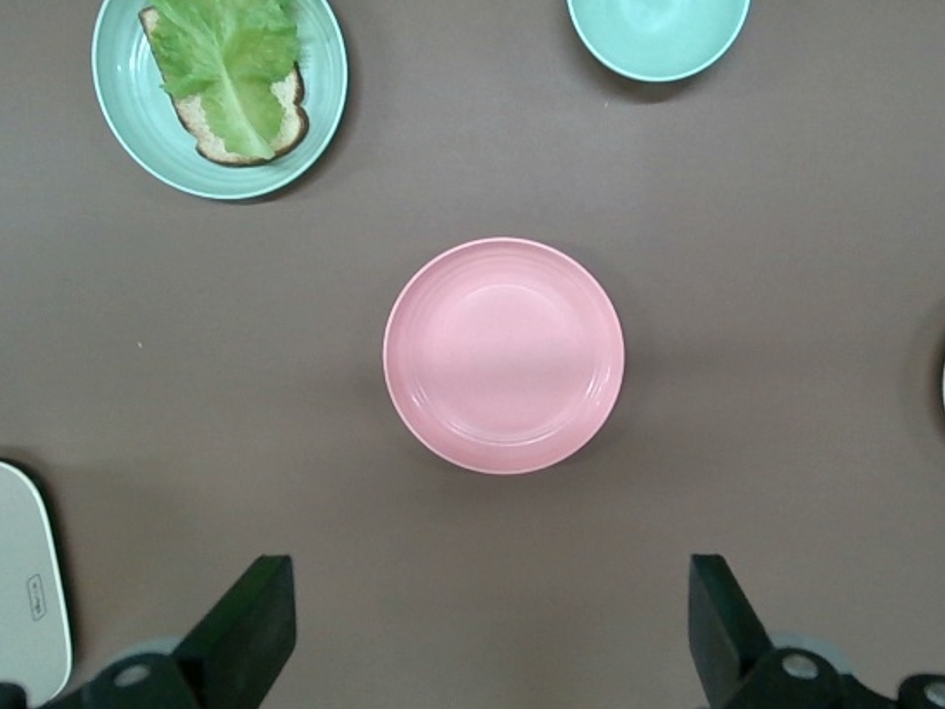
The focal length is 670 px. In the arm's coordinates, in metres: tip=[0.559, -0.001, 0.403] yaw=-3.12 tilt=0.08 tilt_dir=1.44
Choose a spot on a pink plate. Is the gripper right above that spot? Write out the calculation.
Pink plate: at (505, 334)
Spot straight below the gripper: (529, 310)
Error right in the picture ≈ -0.020 m
Error up in the picture ≈ -0.021 m
Picture right, in the arm's axes = (cos(yaw), sin(yaw)) = (cos(-3.12), sin(-3.12)) = (-1.000, -0.022)
Picture up, in the arm's axes = (-sin(yaw), cos(yaw)) = (0.022, -1.000)
Move = error right * picture right + error up * picture up = -0.020 * (-1.000, -0.022) + (-0.021) * (0.022, -1.000) = (0.020, 0.021) m
Goal = tip + move = (0.559, -0.001) + (0.020, 0.021) = (0.579, 0.020) m
Distance to move = sqrt(0.020^2 + 0.021^2) = 0.029 m
Lined up (within 0.02 m)? 0.029 >= 0.02, so no
